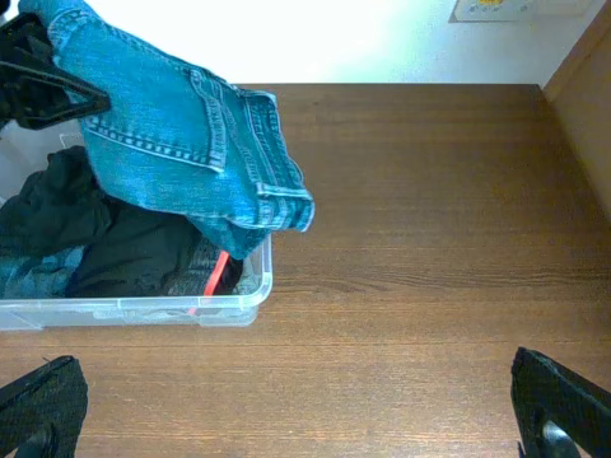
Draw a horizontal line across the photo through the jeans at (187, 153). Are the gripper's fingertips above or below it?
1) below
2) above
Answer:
1
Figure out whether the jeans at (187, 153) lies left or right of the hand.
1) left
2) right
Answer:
1
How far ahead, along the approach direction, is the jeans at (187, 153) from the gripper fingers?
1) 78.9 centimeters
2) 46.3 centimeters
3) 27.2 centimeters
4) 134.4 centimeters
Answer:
3
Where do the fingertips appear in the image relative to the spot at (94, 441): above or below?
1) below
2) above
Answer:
2
